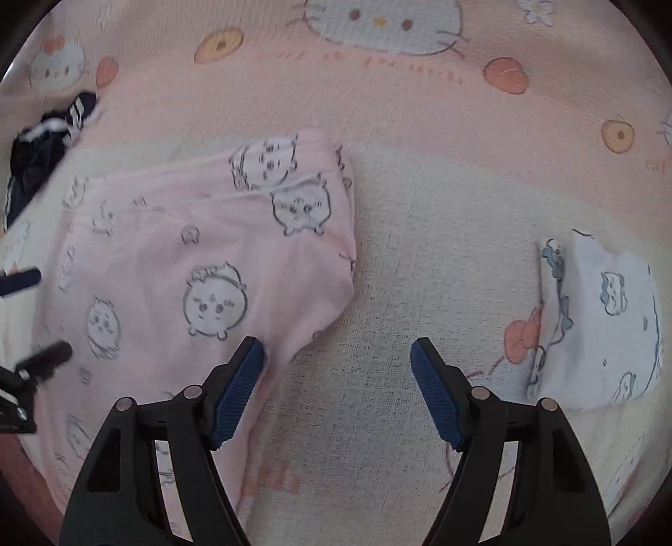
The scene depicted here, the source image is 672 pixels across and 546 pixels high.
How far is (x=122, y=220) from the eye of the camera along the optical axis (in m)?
0.132

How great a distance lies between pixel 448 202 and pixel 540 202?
86 millimetres

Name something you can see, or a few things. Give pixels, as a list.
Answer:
- white garment [601, 319]
- navy garment [38, 156]

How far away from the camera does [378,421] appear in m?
0.107

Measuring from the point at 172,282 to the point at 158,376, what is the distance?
5.3cm

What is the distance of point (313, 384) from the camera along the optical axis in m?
0.113

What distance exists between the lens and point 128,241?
0.413 feet

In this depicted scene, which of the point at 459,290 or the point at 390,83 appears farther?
the point at 390,83

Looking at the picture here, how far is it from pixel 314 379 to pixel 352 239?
0.227 feet

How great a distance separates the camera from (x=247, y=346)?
10.1cm

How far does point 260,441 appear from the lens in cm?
10.5

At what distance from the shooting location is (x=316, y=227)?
0.127 meters

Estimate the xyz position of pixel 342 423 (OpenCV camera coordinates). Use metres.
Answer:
(0.004, 0.066, 0.107)

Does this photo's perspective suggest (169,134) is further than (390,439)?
Yes

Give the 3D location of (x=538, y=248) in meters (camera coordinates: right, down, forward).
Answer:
(0.132, -0.021, 0.127)

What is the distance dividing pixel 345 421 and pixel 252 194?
127 millimetres

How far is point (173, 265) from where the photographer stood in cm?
12.4
